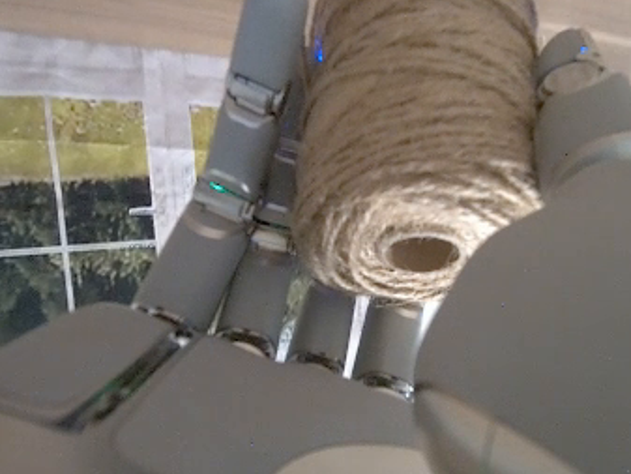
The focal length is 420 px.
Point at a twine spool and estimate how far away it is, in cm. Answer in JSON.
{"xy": [416, 180], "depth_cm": 8.2}
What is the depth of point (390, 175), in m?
0.083
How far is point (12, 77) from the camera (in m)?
0.362
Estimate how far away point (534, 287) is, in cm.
5.4
